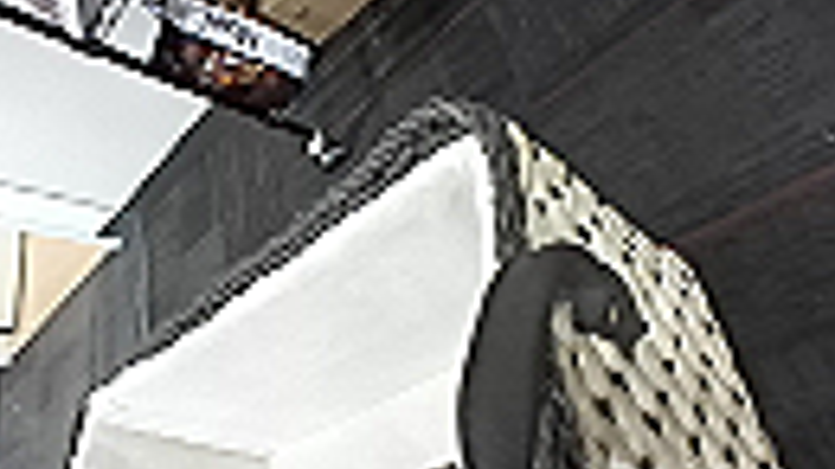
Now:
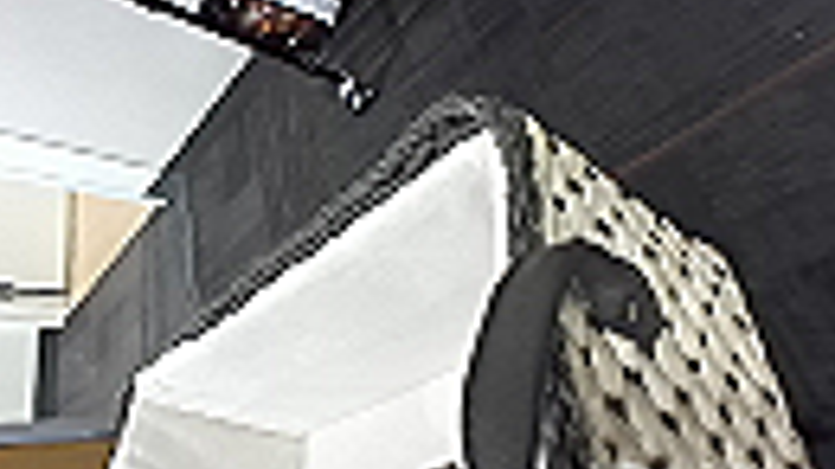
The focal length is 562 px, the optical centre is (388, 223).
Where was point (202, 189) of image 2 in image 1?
[158, 235]
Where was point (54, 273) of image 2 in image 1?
[2, 311]
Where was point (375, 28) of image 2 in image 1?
[350, 80]
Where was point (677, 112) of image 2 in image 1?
[686, 209]
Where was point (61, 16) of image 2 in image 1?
[3, 49]
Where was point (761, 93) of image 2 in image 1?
[784, 198]
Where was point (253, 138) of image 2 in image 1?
[216, 183]
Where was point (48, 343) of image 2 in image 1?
out of view
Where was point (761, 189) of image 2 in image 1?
[785, 312]
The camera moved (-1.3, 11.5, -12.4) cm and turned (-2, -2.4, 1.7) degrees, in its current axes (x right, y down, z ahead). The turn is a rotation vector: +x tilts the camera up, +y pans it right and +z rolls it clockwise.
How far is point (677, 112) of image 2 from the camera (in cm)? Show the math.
Match in image 1: (686, 209)
Lens distortion: small
Corrected for the turn = (686, 209) rotated by (2, 2.4, -1.7) degrees = (717, 179)
Disparity in y = 179 − 112 = 67 px
Pixels from centre = 179 − 223 = -44 px
Depth = (focal length × move down − pixels from centre × move ahead) ÷ disparity = (562 × 11.5 − (-44) × (-12.4)) ÷ 67 = (6463 − 545.6) ÷ 67 = 5917.4 ÷ 67 = 88.3 cm
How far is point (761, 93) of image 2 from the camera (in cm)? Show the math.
Match in image 1: (784, 198)
Lens distortion: small
Corrected for the turn = (784, 198) rotated by (2, 2.4, -1.7) degrees = (820, 165)
Disparity in y = 165 − 93 = 72 px
Pixels from centre = 165 − 223 = -58 px
Depth = (focal length × move down − pixels from centre × move ahead) ÷ disparity = (562 × 11.5 − (-58) × (-12.4)) ÷ 72 = (6463 − 719.2) ÷ 72 = 5743.8 ÷ 72 = 79.8 cm
